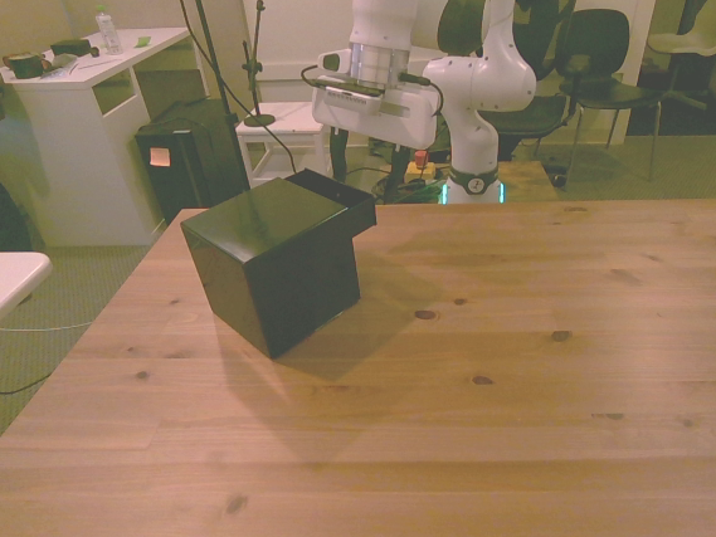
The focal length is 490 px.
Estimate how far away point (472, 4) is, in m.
0.67
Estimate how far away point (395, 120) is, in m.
0.69
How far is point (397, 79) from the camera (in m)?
0.67
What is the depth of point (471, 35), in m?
0.69
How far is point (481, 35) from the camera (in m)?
0.70
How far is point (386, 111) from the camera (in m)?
0.69
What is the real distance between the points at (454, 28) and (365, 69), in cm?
14.1
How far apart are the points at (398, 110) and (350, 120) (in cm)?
8.1
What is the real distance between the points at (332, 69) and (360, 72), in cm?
5.5
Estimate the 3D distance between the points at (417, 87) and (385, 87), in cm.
4.4
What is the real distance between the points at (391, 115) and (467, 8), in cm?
17.6
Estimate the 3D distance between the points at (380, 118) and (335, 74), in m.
0.09
